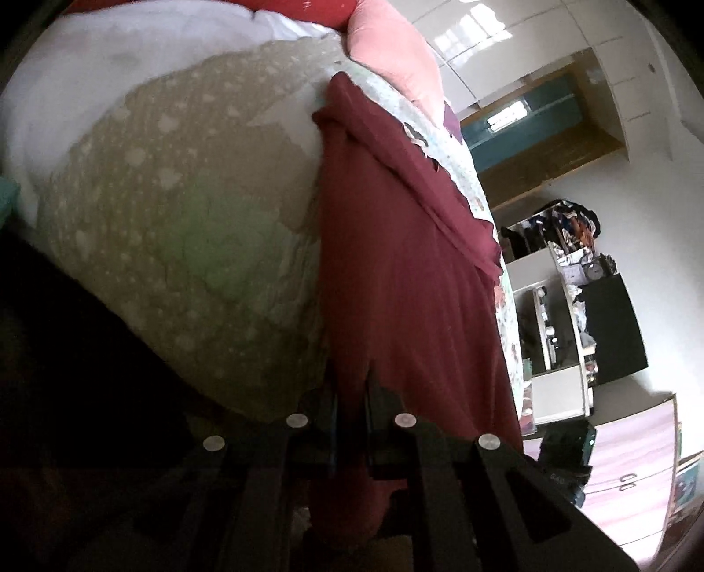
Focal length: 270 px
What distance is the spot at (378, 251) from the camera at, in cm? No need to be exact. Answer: 21cm
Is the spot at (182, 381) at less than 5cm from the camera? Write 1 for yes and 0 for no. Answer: 0
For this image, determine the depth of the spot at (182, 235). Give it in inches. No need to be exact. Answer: 5in
